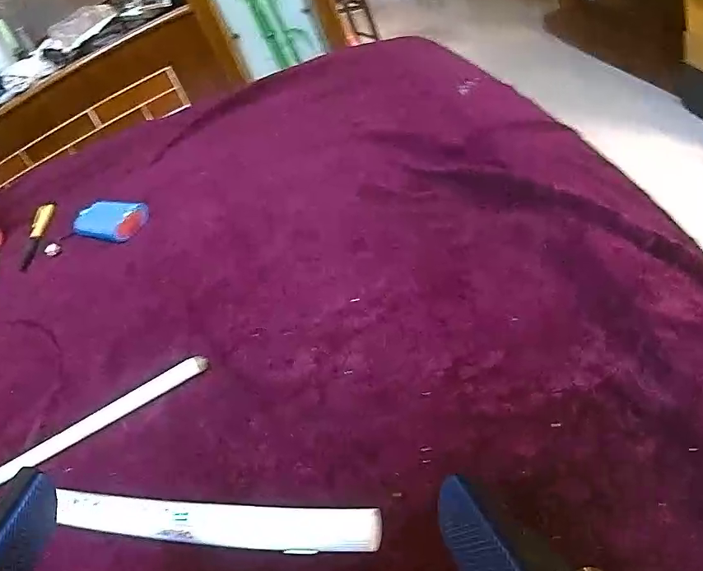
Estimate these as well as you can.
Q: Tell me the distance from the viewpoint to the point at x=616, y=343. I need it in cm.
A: About 17.7 centimeters from the camera.
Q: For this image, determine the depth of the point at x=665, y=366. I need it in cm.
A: 15.9 centimeters.
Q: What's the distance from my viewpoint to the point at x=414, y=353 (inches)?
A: Roughly 8.0 inches from the viewpoint.
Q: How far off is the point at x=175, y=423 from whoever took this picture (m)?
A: It's 0.207 meters away.
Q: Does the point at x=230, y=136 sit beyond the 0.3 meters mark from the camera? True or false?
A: true
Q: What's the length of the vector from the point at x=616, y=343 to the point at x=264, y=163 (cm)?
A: Somewhere around 28.7 centimeters.
